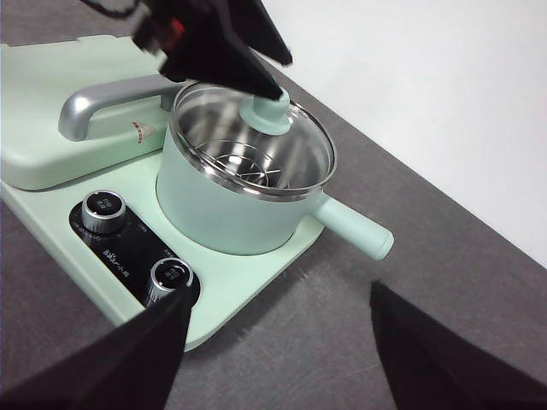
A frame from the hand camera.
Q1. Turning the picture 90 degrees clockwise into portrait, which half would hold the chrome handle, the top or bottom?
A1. top

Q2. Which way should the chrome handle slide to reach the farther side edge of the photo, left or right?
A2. right

